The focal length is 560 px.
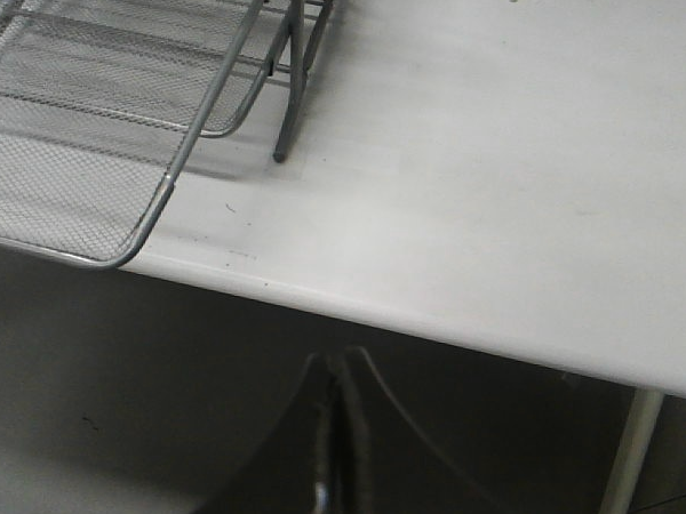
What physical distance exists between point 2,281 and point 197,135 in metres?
1.142

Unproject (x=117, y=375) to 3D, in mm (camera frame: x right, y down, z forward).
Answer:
(-453, 237, 1134)

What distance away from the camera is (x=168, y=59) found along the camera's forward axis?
49.8 centimetres

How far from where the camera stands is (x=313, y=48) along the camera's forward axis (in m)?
0.507

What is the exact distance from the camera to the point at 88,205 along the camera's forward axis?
0.421m

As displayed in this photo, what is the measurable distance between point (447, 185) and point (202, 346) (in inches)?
33.15

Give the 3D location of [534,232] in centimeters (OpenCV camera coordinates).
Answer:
(14.5, -1.9, 43.2)

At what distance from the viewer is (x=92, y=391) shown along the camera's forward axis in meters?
1.119

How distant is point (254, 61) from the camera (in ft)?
1.374

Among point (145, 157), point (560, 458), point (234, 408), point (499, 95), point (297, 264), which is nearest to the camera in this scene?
point (297, 264)

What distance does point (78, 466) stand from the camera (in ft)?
3.448

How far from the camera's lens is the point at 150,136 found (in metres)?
0.460

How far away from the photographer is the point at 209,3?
53.7cm

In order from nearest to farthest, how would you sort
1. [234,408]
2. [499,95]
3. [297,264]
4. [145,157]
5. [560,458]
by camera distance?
[297,264], [145,157], [499,95], [560,458], [234,408]

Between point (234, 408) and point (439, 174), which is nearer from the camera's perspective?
point (439, 174)

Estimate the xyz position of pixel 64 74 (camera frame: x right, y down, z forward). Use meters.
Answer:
(-0.242, -0.159, 0.485)

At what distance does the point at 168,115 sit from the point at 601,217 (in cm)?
34.8

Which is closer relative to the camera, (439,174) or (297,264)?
(297,264)

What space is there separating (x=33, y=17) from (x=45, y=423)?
2.756ft

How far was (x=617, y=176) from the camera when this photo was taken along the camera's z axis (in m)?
0.466

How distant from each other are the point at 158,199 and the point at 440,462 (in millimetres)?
241

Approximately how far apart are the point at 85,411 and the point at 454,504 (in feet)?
3.895
